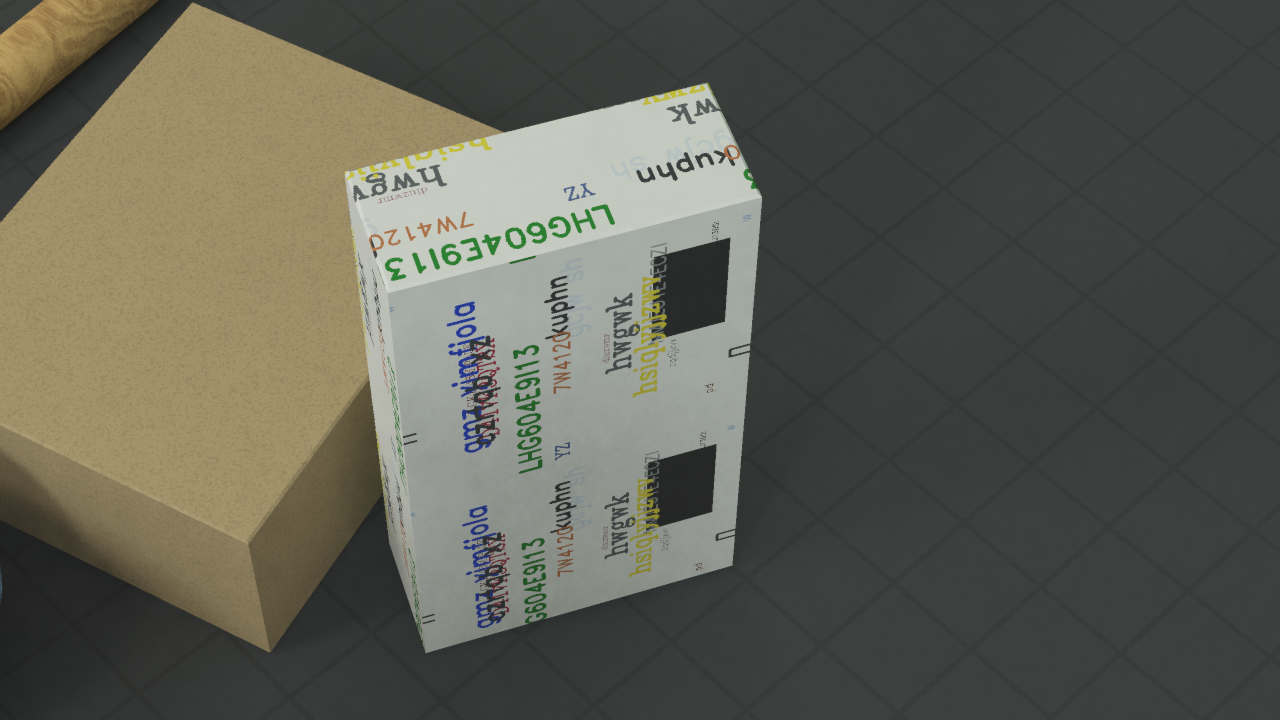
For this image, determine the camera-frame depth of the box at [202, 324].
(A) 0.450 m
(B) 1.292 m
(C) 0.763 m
(C)
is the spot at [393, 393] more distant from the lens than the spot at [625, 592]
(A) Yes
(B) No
(B)
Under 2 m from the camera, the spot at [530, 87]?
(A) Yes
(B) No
(A)
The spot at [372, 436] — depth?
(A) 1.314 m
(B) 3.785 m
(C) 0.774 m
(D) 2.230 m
(C)
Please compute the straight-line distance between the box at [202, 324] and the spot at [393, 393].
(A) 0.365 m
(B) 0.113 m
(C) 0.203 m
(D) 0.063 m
(B)
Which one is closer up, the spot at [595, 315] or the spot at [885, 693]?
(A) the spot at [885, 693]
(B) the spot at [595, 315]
(B)
